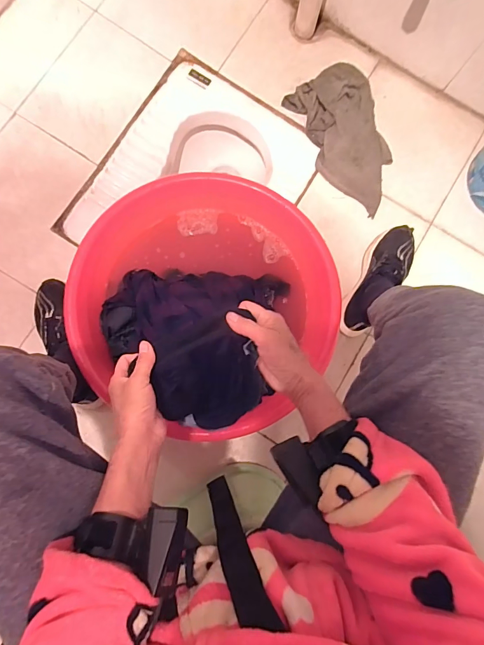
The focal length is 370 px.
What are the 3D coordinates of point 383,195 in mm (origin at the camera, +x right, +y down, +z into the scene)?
(338, -303, 905)

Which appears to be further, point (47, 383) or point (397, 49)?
point (397, 49)

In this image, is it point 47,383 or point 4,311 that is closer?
point 47,383

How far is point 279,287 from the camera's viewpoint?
762 millimetres

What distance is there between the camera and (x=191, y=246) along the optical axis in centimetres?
75.7

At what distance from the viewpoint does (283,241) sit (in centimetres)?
76.6

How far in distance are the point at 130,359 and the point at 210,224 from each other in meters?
0.394

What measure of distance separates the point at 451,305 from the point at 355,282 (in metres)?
0.486

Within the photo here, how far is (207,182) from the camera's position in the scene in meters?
0.726

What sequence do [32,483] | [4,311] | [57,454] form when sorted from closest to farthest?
[32,483] < [57,454] < [4,311]

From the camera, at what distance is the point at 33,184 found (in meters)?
0.819

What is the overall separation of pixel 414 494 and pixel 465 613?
3.50 inches

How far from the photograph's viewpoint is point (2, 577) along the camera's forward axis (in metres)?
0.292

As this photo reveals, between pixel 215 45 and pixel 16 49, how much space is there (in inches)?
17.83

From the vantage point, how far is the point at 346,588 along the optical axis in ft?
1.092

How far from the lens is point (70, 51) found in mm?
880

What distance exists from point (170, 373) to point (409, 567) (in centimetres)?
30.3

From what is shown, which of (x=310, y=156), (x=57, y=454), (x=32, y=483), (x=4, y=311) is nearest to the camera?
(x=32, y=483)

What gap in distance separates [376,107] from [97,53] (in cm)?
66.8

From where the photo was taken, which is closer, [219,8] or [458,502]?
[458,502]

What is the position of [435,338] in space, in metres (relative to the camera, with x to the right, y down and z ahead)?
(0.191, 0.016, 0.371)

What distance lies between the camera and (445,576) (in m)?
0.277

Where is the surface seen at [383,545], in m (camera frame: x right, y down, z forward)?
(0.117, 0.186, 0.305)
